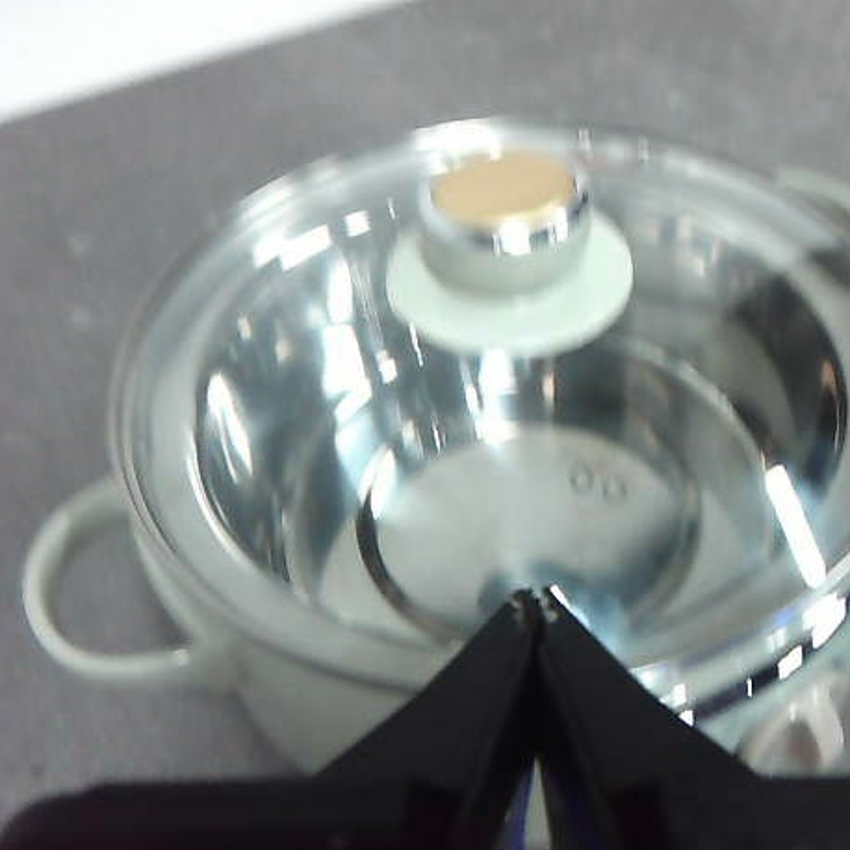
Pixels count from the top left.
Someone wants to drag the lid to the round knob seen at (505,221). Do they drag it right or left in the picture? Left.
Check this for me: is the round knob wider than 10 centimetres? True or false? False.
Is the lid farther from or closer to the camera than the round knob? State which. Farther.
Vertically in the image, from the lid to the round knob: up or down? Up.
